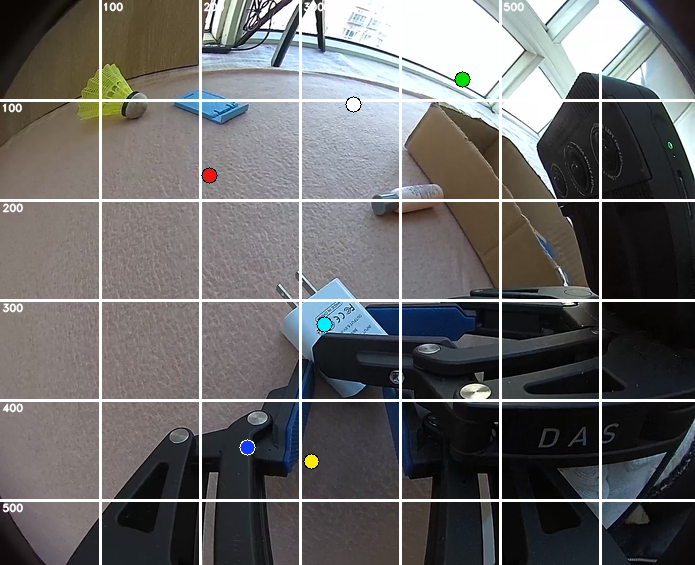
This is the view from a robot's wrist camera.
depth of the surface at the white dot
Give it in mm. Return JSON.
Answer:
{"estimate_mm": 270}
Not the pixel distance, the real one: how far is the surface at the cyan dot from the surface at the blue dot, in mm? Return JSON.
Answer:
{"estimate_mm": 65}
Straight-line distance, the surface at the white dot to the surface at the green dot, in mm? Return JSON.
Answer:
{"estimate_mm": 680}
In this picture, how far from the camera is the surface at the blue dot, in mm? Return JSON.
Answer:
{"estimate_mm": 62}
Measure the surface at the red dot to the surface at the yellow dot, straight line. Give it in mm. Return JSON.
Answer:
{"estimate_mm": 186}
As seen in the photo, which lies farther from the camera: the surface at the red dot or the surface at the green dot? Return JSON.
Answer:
{"estimate": "surface at the green dot"}
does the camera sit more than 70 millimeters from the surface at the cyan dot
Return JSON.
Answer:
{"estimate": true}
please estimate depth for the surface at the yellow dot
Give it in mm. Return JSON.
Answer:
{"estimate_mm": 111}
